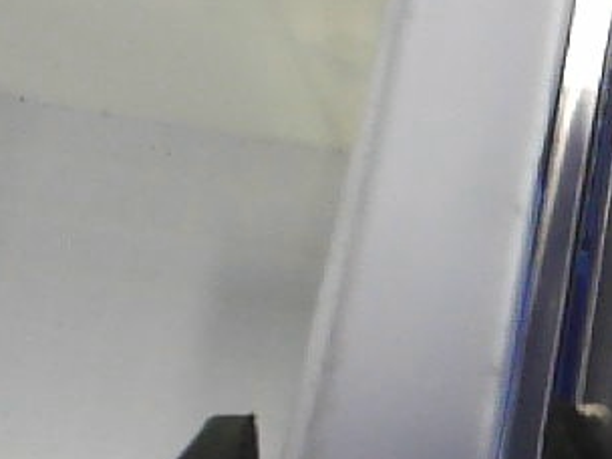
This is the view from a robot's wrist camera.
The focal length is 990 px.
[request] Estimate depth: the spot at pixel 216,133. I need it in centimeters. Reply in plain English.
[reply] The spot at pixel 216,133 appears at a camera distance of 30.4 centimeters.
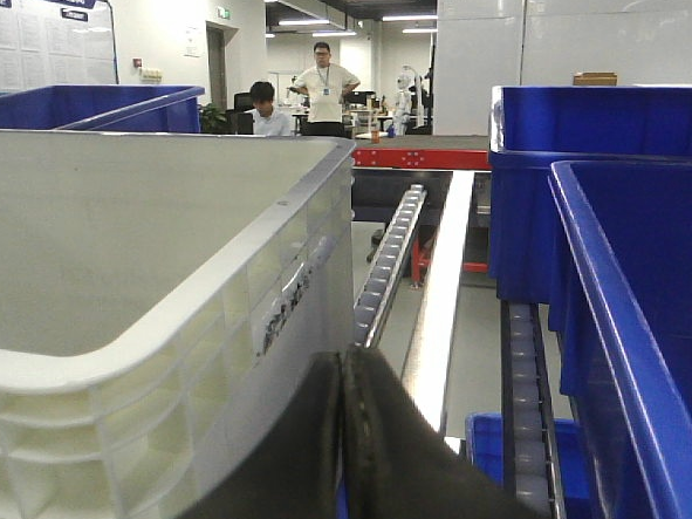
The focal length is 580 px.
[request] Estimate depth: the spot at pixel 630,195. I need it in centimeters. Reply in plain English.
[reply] The spot at pixel 630,195 appears at a camera distance of 52.7 centimeters.
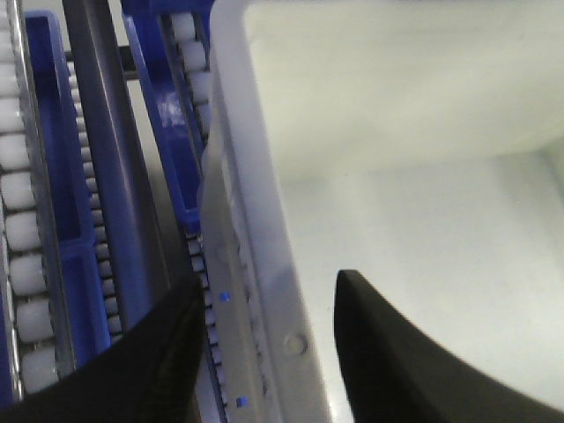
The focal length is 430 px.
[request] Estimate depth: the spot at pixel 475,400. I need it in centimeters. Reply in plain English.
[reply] The spot at pixel 475,400 appears at a camera distance of 6.4 centimeters.
